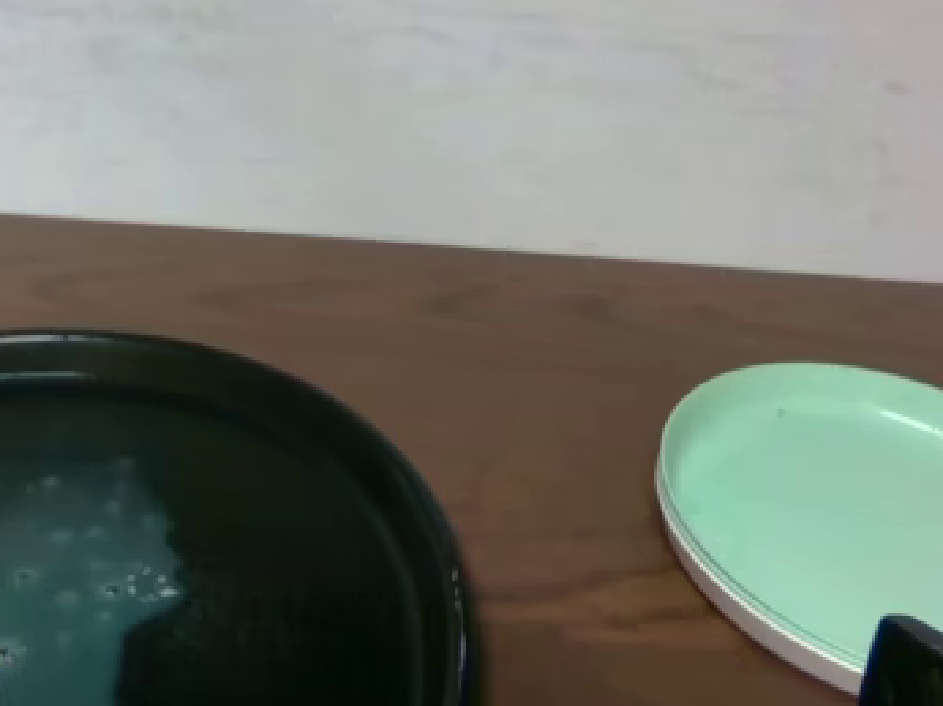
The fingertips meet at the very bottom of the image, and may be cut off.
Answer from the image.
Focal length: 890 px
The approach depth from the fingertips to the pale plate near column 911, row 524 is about 24.4 centimeters.
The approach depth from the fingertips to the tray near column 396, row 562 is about 21.2 centimeters.
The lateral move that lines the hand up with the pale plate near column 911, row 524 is 21.2 centimeters right.
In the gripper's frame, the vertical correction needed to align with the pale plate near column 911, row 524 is 14.5 centimeters down.
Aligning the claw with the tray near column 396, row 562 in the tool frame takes 0.7 centimeters left and 14.1 centimeters down.
